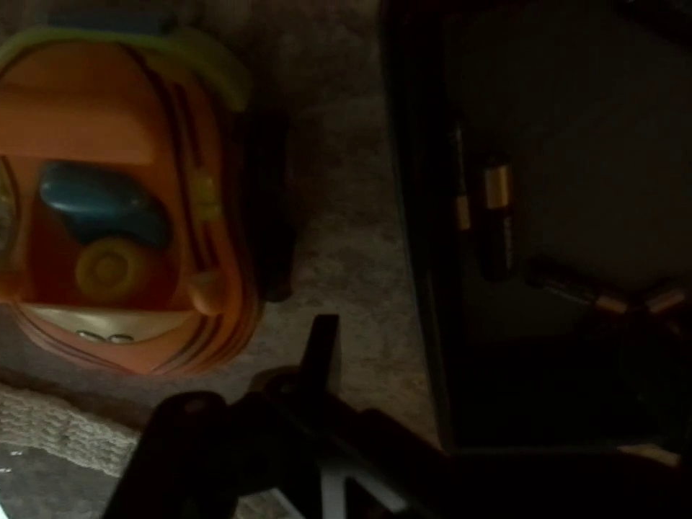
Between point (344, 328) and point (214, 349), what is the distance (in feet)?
0.243

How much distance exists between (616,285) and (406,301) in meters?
0.085

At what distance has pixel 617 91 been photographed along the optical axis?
6.47 inches

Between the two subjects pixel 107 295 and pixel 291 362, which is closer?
pixel 107 295

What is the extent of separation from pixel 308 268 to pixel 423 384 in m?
0.083

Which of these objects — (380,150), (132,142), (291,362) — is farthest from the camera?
(291,362)

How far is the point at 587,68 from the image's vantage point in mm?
161

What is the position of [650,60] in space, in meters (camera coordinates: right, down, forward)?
(0.094, -0.062, 0.158)

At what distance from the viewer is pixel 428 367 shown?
177 mm

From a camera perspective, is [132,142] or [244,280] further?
[244,280]

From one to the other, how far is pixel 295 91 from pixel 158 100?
5.5 centimetres

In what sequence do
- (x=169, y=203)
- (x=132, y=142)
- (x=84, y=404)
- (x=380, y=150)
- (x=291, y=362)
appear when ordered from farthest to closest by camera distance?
(x=84, y=404)
(x=291, y=362)
(x=380, y=150)
(x=169, y=203)
(x=132, y=142)

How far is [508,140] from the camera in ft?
0.578

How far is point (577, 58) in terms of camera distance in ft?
0.526

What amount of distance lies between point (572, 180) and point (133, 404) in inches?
9.00

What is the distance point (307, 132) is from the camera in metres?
0.187

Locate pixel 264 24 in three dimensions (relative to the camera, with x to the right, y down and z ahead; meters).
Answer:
(-0.025, -0.074, 0.169)

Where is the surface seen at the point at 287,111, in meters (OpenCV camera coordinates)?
(-0.020, -0.051, 0.183)

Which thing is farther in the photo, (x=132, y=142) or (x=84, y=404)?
(x=84, y=404)

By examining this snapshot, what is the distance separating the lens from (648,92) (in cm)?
16.3

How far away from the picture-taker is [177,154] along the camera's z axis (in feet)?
0.470

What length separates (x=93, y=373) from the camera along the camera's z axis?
10.28 inches

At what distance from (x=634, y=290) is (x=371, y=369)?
4.67 inches
